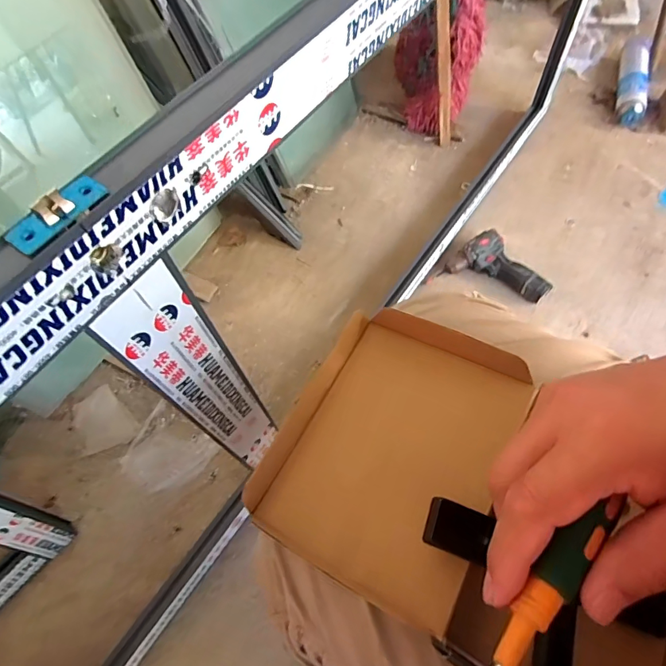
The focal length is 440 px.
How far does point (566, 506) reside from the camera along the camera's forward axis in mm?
192

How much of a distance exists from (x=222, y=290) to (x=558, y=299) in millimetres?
766

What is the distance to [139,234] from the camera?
11.12 inches

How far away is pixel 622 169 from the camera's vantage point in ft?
3.810

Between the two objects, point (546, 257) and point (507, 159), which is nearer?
point (546, 257)

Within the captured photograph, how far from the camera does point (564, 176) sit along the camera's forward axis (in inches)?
45.67

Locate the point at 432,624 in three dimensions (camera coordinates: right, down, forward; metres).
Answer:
(0.061, 0.178, 0.268)

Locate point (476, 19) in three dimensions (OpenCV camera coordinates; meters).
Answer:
(0.345, -0.754, 1.062)

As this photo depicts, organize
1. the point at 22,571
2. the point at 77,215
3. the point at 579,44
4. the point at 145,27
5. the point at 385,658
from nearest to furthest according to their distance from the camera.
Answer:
the point at 77,215, the point at 385,658, the point at 22,571, the point at 145,27, the point at 579,44

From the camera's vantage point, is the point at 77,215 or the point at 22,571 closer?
the point at 77,215

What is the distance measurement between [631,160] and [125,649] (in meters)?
1.540

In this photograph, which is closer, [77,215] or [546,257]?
[77,215]

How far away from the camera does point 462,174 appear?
1.185m

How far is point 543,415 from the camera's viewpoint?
0.219 metres

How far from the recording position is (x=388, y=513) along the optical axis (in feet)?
1.007

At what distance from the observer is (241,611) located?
0.745m

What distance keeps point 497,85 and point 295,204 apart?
738 millimetres

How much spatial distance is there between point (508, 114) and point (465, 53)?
0.250 metres

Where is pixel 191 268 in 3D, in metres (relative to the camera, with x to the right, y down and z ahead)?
(-0.353, -0.162, 1.101)

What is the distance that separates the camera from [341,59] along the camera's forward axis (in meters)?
0.367

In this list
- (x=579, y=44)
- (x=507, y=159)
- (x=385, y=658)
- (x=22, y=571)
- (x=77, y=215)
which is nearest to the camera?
(x=77, y=215)

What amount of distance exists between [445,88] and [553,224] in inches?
17.33

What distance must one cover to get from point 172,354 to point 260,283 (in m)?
0.674
